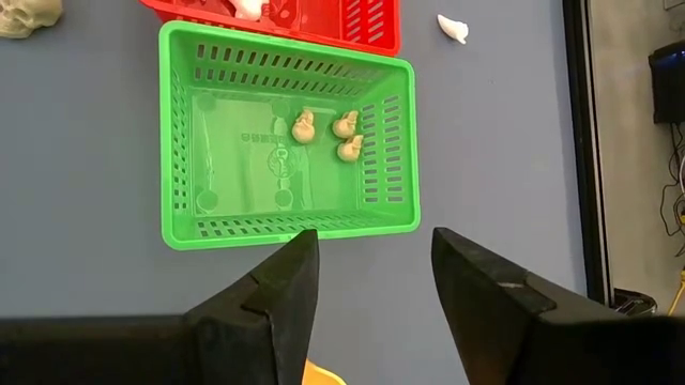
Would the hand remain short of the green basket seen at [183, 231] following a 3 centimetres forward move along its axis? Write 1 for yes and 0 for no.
1
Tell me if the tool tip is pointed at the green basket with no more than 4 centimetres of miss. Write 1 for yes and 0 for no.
0
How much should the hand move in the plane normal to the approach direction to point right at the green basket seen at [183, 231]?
left: 9.2 centimetres / down: 2.6 centimetres
